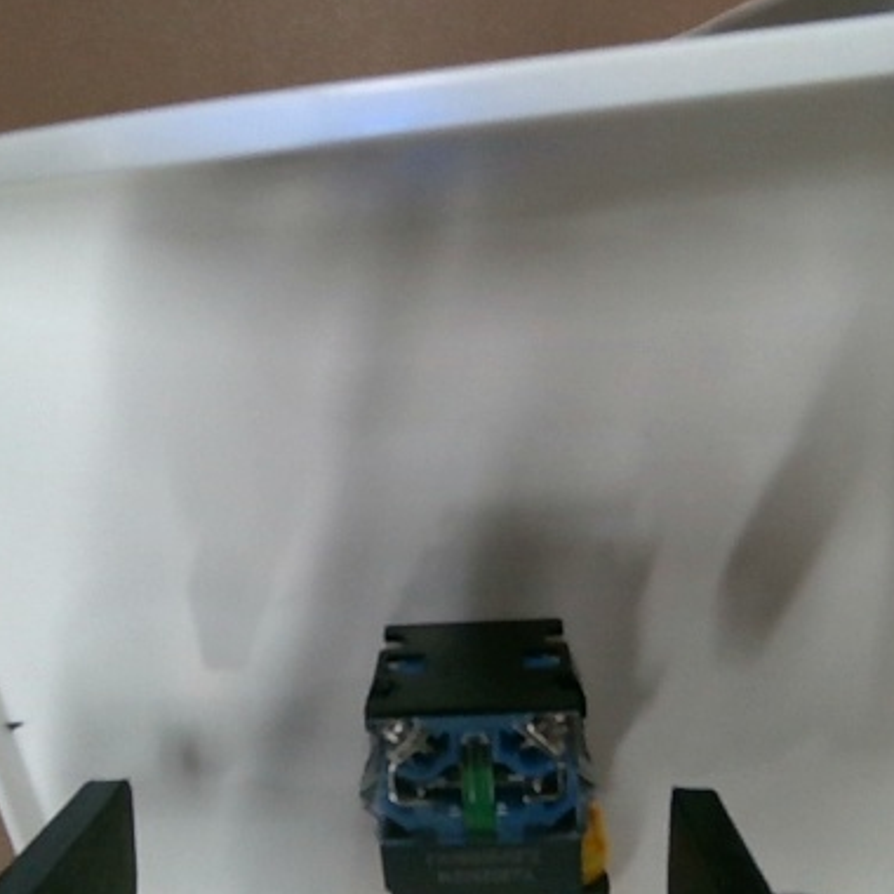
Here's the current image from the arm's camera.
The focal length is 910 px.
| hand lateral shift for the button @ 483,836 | Right 1.3 cm |
